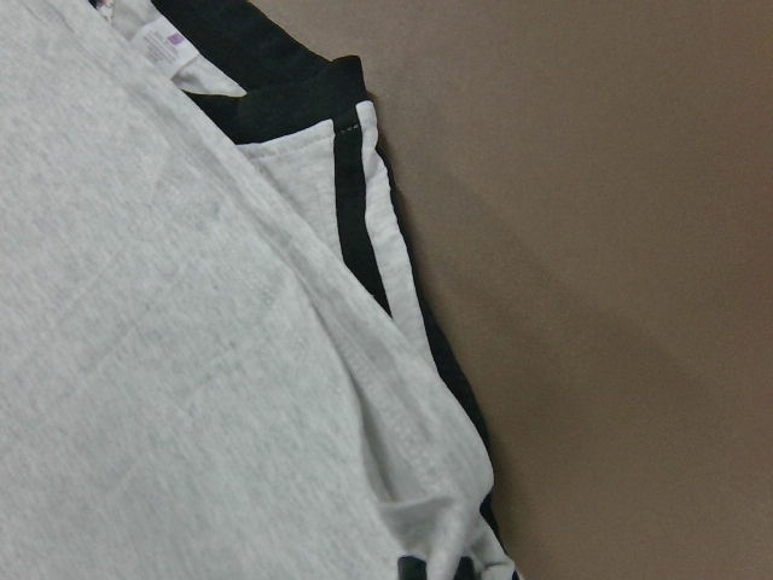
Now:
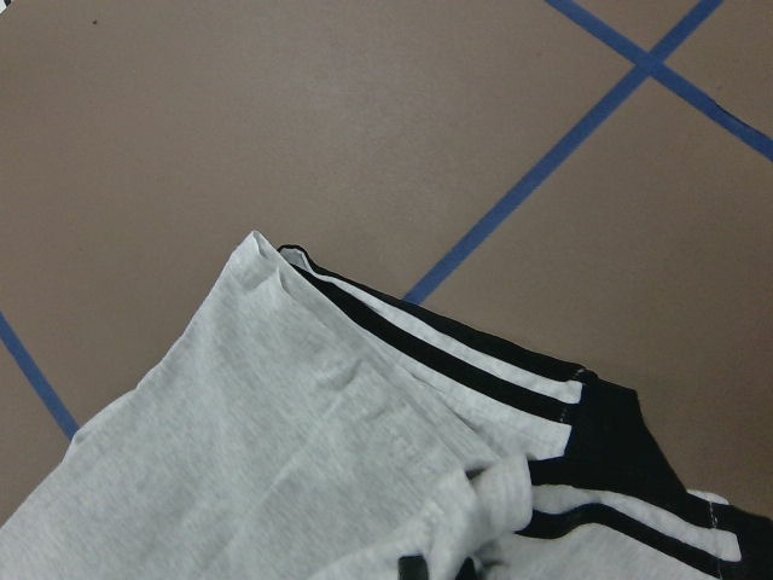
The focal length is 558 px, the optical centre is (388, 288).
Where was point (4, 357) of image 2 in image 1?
out of view
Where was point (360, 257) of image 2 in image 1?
out of view
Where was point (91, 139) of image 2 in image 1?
out of view
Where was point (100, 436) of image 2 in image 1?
out of view
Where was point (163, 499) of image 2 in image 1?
out of view
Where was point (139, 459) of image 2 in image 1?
out of view
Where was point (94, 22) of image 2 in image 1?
out of view
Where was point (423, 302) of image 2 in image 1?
out of view
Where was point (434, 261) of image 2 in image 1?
out of view
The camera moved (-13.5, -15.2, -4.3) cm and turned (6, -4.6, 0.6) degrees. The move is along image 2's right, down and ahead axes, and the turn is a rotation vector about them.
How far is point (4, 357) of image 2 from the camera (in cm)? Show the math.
Match in image 1: out of view, so can't triangulate
Depth ≈ 36.6 cm
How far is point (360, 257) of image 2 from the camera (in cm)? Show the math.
Match in image 1: out of view, so can't triangulate
Depth ≈ 32.9 cm
